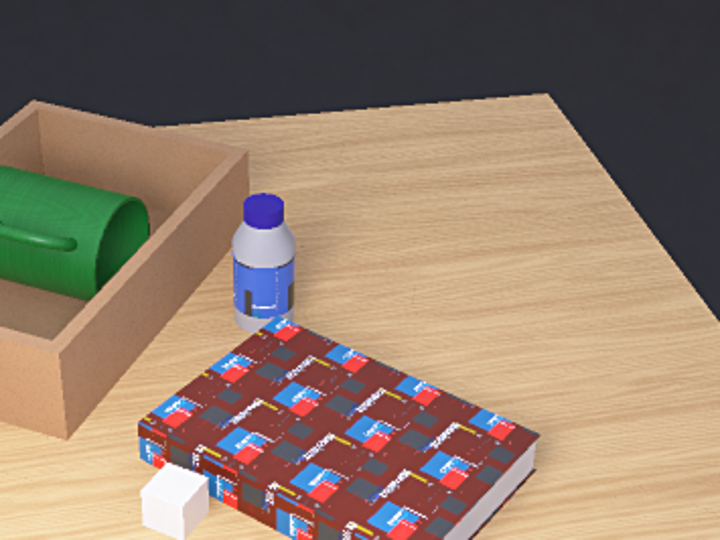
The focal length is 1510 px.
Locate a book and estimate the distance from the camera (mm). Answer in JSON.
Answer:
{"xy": [343, 453], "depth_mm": 992}

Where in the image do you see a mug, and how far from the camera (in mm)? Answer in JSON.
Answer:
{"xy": [51, 232], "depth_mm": 1125}

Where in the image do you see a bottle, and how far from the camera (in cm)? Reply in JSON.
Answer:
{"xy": [262, 264], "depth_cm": 111.7}

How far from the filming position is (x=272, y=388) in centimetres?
104.6

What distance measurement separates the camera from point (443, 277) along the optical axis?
1.225 meters

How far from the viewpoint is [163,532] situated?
971 mm

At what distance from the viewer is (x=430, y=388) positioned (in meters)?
1.052

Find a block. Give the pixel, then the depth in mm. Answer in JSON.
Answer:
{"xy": [175, 502], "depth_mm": 952}

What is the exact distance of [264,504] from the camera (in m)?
0.971
